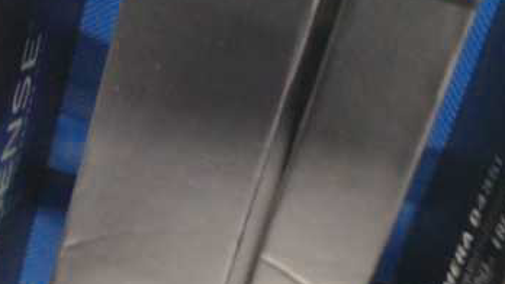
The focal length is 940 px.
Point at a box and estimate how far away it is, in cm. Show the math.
Pixel: (209, 61)
Endpoints: (67, 227), (246, 275)
Span in pixels = √((246 − 67)² + (275 − 227)²) = 185 px
Real span ≈ 3.3 cm
Depth = focal length × real span ÷ span in pixels = 940 × 3.3 ÷ 185 = 16.8 cm
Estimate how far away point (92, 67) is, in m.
0.251
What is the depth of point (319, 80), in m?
0.153
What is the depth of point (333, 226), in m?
0.162
